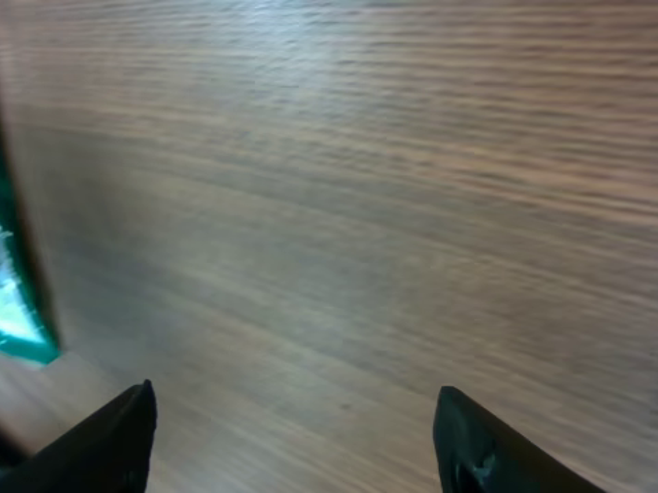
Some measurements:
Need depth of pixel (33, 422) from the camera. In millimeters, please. approx. 395 mm
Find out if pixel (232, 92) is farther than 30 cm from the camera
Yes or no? no
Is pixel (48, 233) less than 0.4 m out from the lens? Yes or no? yes
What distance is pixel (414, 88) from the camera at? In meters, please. approx. 0.140 m
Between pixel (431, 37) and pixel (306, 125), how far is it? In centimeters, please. approx. 5.1 cm
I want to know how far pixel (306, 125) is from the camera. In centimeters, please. approx. 16.1 cm
